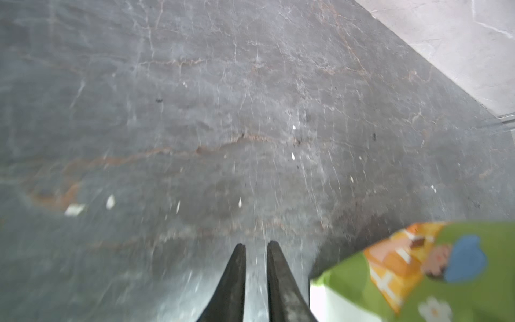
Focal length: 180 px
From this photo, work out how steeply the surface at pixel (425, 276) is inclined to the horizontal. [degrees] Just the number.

73

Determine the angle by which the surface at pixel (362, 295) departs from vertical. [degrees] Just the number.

15

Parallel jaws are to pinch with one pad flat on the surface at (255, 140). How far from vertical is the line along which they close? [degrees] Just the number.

0

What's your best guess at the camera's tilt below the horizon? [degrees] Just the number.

63

